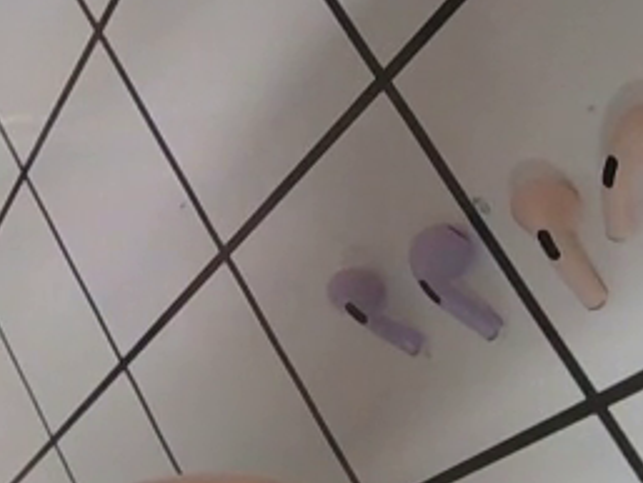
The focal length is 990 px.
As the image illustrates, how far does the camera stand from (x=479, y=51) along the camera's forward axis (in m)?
0.25

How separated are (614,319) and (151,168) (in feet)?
0.61

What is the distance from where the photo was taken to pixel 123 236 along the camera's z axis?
1.283ft

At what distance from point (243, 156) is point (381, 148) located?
0.06m

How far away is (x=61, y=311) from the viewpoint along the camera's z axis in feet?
1.47

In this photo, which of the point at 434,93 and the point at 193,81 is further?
the point at 193,81

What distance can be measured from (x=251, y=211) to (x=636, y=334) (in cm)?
13.5

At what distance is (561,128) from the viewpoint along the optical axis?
0.24 m

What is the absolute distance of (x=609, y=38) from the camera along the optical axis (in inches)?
8.93

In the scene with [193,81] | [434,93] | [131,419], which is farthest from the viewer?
[131,419]

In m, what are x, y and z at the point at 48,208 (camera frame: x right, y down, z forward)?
(-0.122, -0.015, 0.431)

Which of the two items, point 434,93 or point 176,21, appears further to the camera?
point 176,21

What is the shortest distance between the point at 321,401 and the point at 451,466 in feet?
0.17

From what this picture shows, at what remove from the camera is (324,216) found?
0.31 m

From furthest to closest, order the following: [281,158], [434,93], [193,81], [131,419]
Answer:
[131,419]
[193,81]
[281,158]
[434,93]

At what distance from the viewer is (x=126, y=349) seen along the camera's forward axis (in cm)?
41.2

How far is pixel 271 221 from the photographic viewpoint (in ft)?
1.06

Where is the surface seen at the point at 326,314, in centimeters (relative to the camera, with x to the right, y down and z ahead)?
(0.1, 2.3, 31.6)

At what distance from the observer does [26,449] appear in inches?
20.35

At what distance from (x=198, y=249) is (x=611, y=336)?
0.521 feet

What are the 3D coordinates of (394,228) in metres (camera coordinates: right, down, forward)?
(0.020, -0.004, 0.287)

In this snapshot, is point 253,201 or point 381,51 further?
point 253,201

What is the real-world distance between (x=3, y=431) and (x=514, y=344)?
1.181 feet
